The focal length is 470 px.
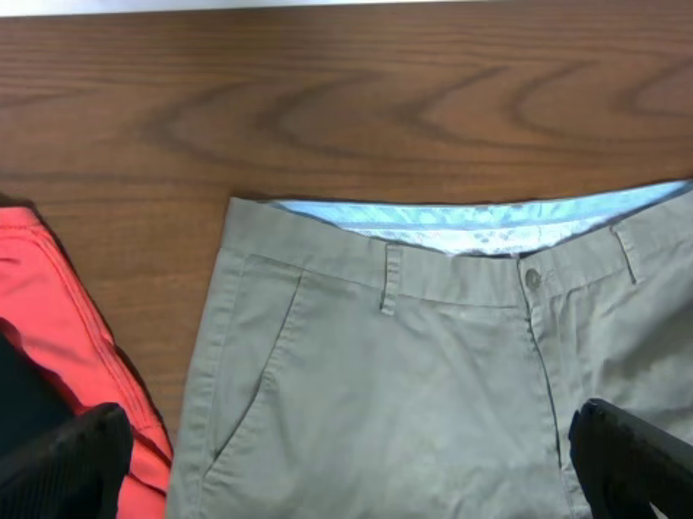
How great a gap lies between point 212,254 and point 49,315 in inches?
4.40

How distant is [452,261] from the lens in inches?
14.34

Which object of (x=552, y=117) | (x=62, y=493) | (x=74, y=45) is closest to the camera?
(x=62, y=493)

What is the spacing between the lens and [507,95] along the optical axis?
395 mm

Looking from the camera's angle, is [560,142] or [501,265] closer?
[501,265]

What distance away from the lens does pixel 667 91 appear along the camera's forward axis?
1.361ft

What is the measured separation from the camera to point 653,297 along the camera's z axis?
1.243ft

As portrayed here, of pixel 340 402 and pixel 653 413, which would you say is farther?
pixel 653 413

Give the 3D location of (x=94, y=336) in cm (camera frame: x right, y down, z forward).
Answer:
(-16.9, 5.2, 31.6)

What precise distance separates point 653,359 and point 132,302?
403 mm

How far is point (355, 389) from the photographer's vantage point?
0.34m

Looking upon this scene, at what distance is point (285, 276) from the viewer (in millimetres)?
348

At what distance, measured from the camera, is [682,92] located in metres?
0.42

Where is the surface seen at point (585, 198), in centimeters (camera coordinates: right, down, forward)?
(20.0, -5.1, 38.7)

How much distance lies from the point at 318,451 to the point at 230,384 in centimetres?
7.8

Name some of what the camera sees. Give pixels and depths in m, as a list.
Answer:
- shorts [465,389]: 0.349 m

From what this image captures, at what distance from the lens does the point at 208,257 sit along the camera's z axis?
344mm

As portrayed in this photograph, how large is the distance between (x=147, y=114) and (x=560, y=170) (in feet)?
1.09
